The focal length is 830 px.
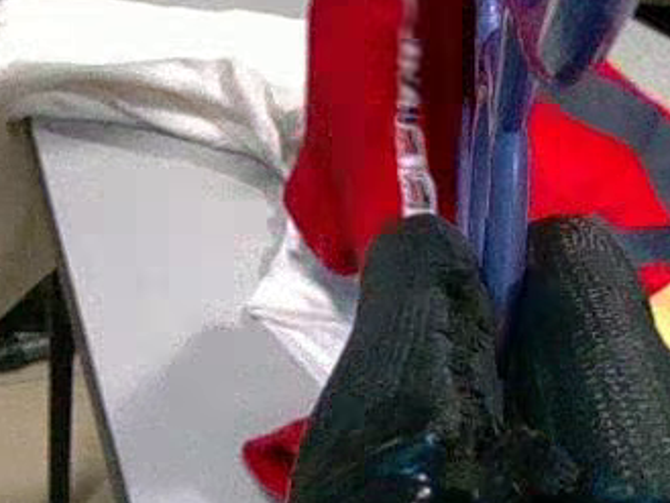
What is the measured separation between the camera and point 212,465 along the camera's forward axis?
0.303m

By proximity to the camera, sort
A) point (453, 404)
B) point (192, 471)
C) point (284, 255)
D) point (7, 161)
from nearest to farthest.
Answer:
point (453, 404), point (192, 471), point (284, 255), point (7, 161)

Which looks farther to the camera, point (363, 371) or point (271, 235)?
point (271, 235)

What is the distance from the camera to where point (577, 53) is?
56 millimetres

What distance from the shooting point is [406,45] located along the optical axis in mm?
170

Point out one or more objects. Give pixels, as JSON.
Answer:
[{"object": "blue hanger", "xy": [495, 80]}]

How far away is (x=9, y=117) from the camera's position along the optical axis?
493 millimetres

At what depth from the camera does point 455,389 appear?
0.064 metres

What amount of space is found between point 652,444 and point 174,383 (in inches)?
11.42

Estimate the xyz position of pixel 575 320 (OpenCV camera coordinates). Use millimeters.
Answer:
(21, 6, 72)

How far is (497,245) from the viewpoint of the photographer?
0.275 feet

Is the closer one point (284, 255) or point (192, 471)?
point (192, 471)

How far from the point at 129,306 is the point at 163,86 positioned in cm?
17.2

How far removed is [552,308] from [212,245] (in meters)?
0.353

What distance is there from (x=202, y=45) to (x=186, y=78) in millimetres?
105

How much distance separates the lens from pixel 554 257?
0.263ft

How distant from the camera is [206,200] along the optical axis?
0.453 m

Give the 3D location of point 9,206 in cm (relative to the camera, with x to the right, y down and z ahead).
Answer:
(-20.2, -2.9, 54.1)
